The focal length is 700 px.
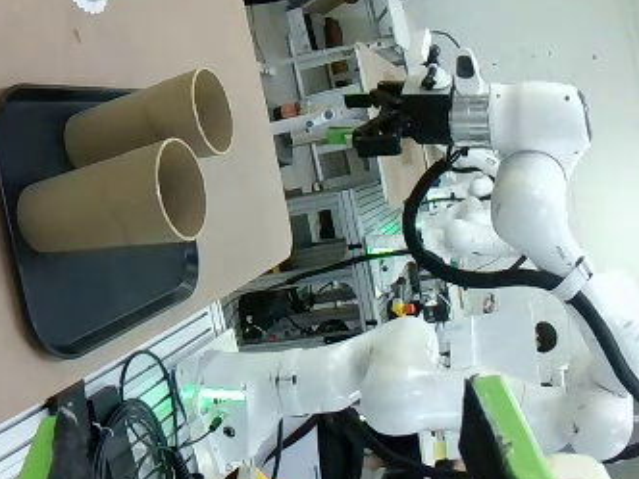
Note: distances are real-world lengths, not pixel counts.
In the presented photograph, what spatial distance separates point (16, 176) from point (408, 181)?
2389 mm

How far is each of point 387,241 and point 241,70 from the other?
5.463 ft

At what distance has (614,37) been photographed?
187.83 inches

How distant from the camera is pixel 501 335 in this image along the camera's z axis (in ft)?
8.77

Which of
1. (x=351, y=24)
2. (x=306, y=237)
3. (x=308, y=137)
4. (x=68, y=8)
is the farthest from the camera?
(x=351, y=24)

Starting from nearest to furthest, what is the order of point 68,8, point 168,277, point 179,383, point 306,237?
point 68,8 → point 168,277 → point 179,383 → point 306,237

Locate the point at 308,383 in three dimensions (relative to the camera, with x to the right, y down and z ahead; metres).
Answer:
(-0.014, 0.233, 1.105)

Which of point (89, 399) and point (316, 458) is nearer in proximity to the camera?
point (89, 399)

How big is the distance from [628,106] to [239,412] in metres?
4.66

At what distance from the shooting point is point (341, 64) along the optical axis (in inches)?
175.32

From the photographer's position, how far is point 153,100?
625mm

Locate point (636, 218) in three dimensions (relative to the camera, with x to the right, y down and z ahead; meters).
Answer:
(2.461, -0.136, 5.010)

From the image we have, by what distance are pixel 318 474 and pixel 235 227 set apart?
1776 mm

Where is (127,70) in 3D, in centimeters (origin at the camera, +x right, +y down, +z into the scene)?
(-23.3, -20.8, 81.0)

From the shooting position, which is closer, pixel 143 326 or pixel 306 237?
pixel 143 326

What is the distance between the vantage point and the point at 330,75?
14.585ft

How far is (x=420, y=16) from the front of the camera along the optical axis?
5.17 meters

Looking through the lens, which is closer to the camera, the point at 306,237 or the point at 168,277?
the point at 168,277

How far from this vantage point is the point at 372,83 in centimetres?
244.3

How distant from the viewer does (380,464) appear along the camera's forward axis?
9.864 feet

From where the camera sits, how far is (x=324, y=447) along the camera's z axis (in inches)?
100.63

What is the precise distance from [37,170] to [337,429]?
2.12 meters

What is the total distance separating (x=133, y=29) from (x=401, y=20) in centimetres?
293.5
